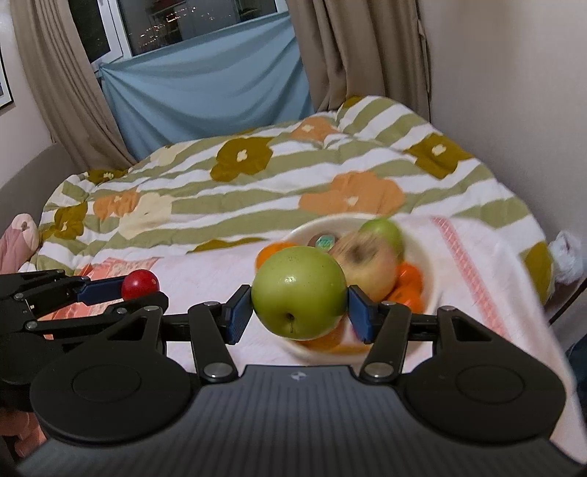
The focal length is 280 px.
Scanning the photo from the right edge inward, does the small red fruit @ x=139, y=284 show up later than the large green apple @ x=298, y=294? Yes
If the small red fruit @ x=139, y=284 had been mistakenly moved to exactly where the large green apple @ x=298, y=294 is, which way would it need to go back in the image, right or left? Left
